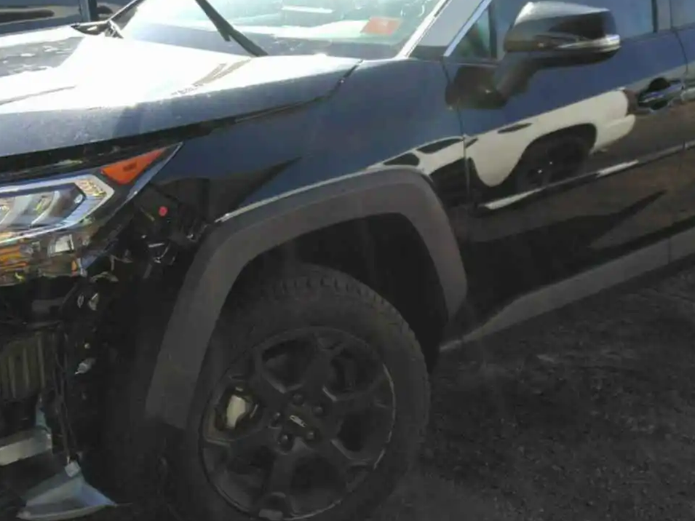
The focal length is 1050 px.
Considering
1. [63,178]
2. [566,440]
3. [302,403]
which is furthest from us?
[566,440]

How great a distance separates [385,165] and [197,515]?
3.37ft

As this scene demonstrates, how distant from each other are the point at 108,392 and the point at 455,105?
1.24 m

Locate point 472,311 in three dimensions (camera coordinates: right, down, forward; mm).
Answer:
(382, 154, 3194)

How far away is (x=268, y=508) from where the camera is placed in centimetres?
280

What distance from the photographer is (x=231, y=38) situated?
3187 mm

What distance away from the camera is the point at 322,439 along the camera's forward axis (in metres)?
2.82

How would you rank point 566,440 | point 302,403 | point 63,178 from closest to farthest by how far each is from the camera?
point 63,178
point 302,403
point 566,440

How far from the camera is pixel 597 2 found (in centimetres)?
350

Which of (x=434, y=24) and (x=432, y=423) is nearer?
(x=434, y=24)

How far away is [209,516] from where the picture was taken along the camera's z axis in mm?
2704

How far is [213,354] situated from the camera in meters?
2.58

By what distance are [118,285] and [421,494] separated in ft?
4.25

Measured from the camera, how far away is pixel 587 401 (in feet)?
12.7

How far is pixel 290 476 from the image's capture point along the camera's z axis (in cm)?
281

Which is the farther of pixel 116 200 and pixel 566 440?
pixel 566 440

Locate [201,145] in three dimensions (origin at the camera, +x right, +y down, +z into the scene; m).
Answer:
(-0.35, -0.27, 2.51)

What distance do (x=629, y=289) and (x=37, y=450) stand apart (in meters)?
2.23

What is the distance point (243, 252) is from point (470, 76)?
35.8 inches

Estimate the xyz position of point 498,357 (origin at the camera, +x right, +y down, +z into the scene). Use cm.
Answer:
(54, 35, 373)

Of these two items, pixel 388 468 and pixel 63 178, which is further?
pixel 388 468

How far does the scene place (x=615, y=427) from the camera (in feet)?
12.1

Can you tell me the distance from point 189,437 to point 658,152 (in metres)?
1.99
